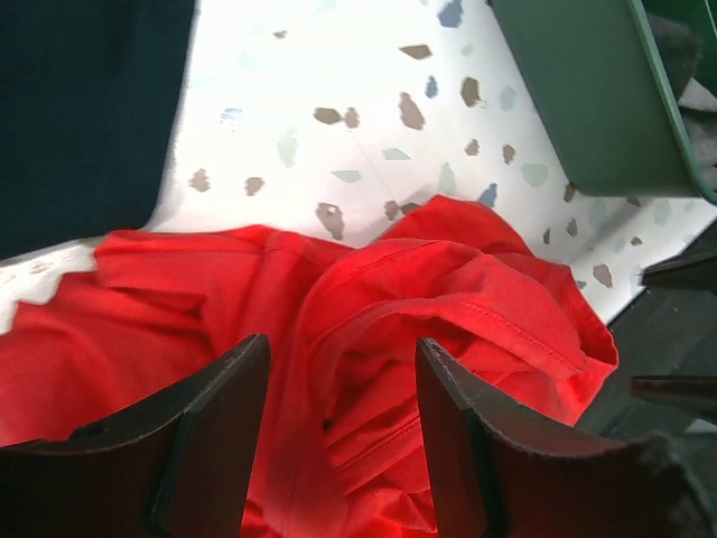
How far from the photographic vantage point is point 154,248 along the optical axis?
17.8 centimetres

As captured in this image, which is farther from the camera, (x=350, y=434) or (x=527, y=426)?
(x=350, y=434)

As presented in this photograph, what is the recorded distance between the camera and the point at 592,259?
11.25 inches

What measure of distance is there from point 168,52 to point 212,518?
0.188m

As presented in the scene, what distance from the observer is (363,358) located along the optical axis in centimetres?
17.7

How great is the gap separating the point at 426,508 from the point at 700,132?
0.726ft

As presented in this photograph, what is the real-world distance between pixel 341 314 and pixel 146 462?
0.112m

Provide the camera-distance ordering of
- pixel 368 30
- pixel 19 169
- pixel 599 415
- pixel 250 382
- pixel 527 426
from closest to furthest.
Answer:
1. pixel 527 426
2. pixel 250 382
3. pixel 19 169
4. pixel 368 30
5. pixel 599 415

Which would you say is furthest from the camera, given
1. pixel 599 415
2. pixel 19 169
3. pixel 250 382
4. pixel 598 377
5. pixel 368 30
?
pixel 599 415

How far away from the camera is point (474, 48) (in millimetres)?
243

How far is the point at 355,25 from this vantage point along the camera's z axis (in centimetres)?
22.1

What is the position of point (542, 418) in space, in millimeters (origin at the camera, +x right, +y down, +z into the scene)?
(32, 27, 79)

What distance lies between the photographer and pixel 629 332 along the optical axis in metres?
0.299

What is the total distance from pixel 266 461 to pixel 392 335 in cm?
6.4

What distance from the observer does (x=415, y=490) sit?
0.582 ft

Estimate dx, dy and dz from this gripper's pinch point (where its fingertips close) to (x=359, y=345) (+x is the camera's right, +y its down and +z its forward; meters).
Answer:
(0.006, 0.004, 0.023)

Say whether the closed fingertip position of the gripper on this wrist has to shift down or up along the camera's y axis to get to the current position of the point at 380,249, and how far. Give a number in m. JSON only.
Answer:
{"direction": "up", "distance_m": 0.034}

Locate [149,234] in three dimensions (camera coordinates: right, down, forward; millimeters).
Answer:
(-91, -16, 183)

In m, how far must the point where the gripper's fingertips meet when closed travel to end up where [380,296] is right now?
0.037

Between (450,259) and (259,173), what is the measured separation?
10.1 centimetres

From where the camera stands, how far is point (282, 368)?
165 millimetres

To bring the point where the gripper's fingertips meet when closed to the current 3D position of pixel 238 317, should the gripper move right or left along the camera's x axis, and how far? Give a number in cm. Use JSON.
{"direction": "left", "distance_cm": 4.4}

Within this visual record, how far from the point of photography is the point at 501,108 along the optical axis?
25.3 centimetres

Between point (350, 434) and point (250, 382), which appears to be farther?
point (350, 434)

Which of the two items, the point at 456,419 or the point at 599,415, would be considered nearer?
the point at 456,419

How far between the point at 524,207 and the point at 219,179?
0.176 meters

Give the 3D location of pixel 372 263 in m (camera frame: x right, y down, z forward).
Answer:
(0.003, -0.004, 0.183)
